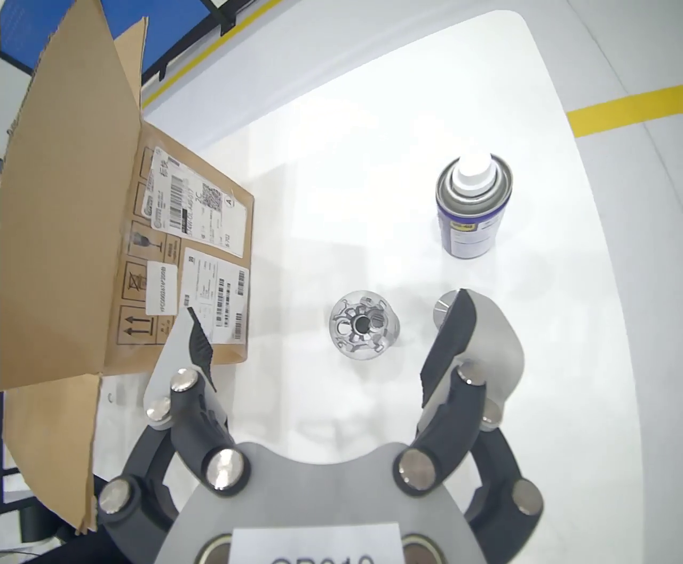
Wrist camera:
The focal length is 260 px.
**Give me the depth of pixel (567, 255). Tell me briefly.**
It's roughly 0.204 meters from the lens.

**depth from camera for the can @ (474, 211)
Tell me briefly.**
Estimated at 0.157 meters.

**Depth-wise, pixel (209, 25) or pixel (380, 95): which comes first? Tell me briefly.**
Pixel (380, 95), by the look of it.

**Let me check the distance from the can @ (474, 211) to pixel (552, 250). Tell me briefly.**
Just about 0.110 meters.

**How big is the depth gap between pixel (504, 40) and pixel (552, 250)? Tell me briefly.**
0.038 meters, approximately.

**Give me the range from the camera to pixel (477, 451). Tell me briefly.**
0.078 meters or so.

